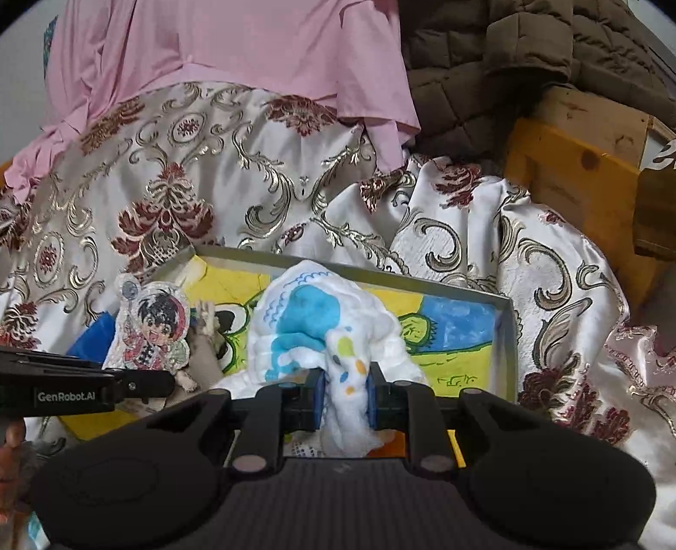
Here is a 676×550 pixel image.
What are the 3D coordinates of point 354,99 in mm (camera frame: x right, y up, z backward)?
(25, 289, -471)

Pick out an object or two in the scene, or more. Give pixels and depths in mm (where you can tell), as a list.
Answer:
- plain pale wall [22,67]
- pink garment [237,50]: 613 mm
- brown quilted jacket [513,46]: 276 mm
- bunched white-and-blue cloth [327,326]: 132 mm
- glossy cream bedcover [263,175]: 392 mm

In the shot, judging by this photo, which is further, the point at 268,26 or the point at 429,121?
the point at 268,26

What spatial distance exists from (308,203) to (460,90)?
294 millimetres

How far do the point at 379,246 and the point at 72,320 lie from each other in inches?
15.21

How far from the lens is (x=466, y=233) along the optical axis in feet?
1.03

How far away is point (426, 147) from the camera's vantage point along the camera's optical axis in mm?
496

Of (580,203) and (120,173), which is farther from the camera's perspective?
(120,173)

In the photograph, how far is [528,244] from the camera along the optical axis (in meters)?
0.26

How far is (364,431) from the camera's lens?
110mm

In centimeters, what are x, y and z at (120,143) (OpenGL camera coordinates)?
(-34.6, 21.5, -39.1)

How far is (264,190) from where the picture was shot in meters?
0.39

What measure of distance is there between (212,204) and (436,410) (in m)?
0.39

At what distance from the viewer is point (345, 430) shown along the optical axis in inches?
4.36

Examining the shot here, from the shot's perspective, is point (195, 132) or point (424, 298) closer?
point (424, 298)

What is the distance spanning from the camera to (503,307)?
23.5cm

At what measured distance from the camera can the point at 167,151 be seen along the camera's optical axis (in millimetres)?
397

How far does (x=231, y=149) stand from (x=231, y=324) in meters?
0.25
